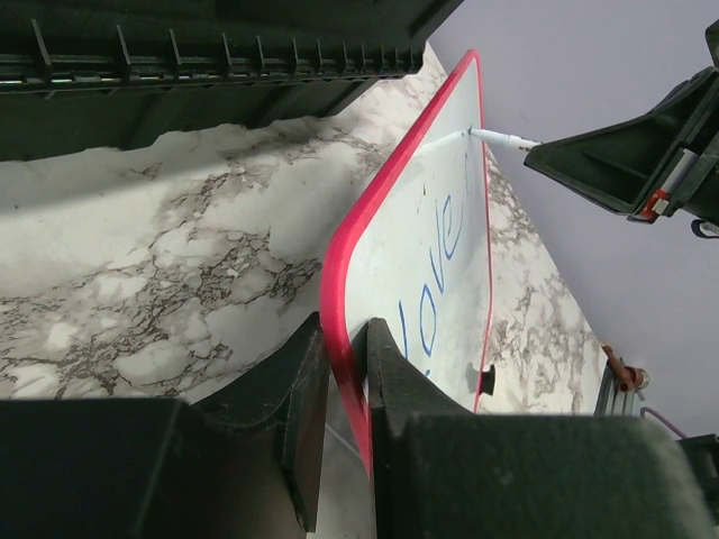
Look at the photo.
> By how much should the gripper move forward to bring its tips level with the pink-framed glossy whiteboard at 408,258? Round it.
approximately 4 centimetres
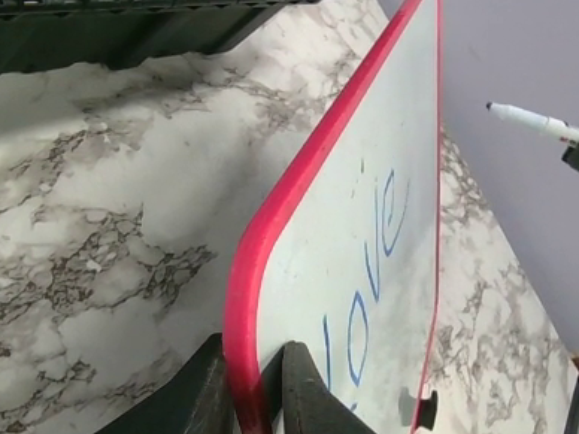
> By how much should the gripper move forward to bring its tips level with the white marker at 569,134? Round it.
approximately 16 centimetres
